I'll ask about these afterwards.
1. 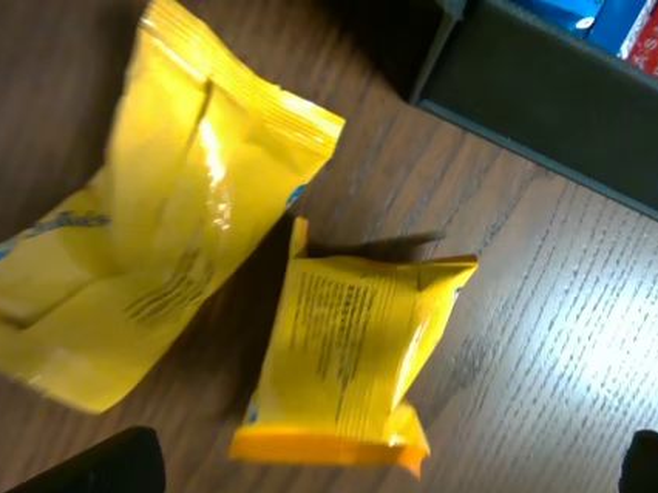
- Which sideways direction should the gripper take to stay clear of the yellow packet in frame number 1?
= right
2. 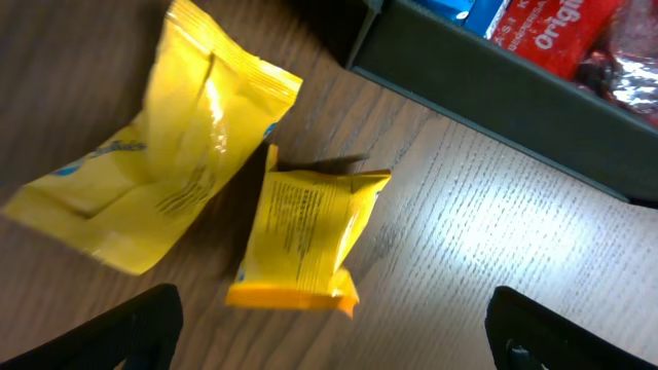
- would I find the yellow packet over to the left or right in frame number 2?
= left
